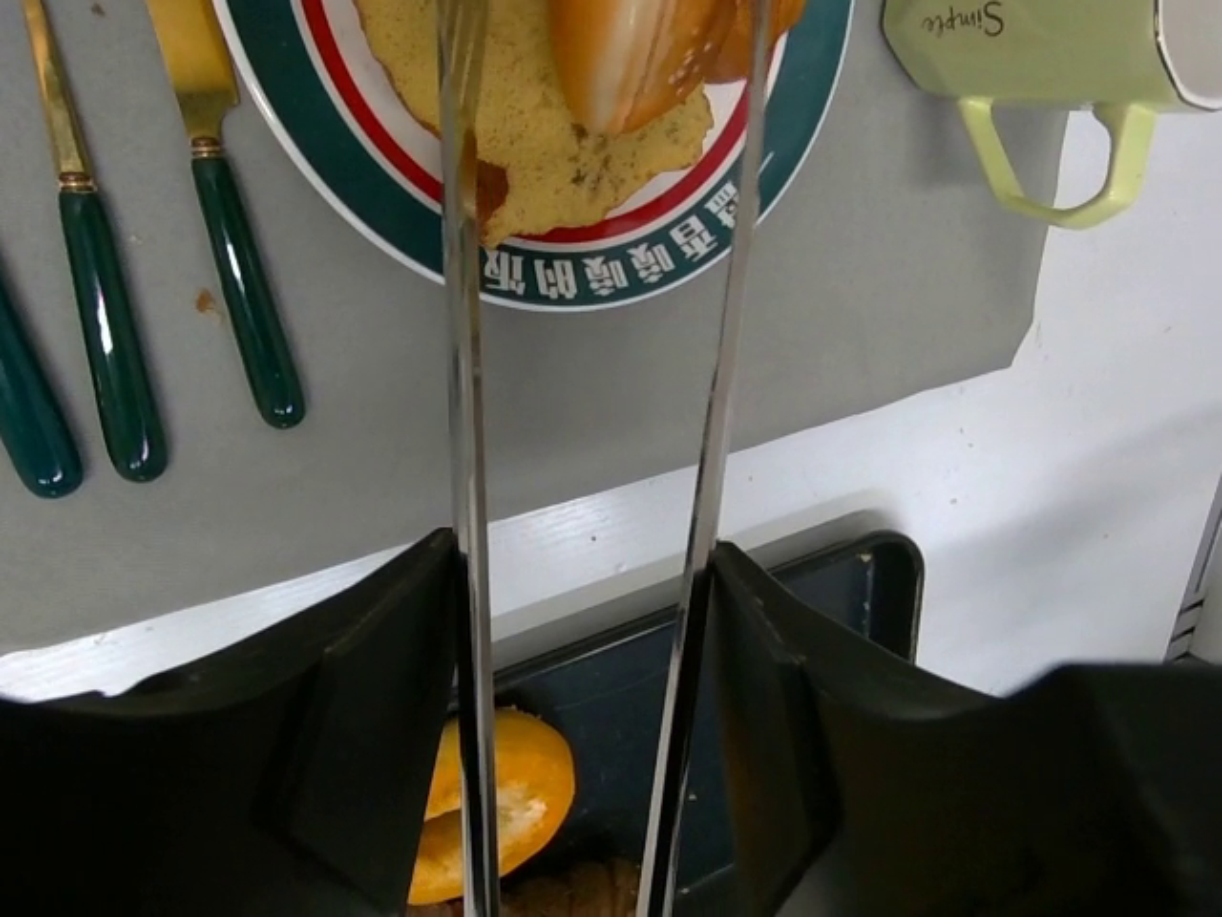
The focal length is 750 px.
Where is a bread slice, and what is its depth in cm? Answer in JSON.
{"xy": [569, 176], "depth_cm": 22.3}
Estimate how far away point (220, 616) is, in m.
0.263
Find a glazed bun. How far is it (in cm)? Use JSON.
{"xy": [634, 58], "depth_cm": 19.2}
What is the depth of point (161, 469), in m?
0.229
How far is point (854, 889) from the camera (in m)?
0.064
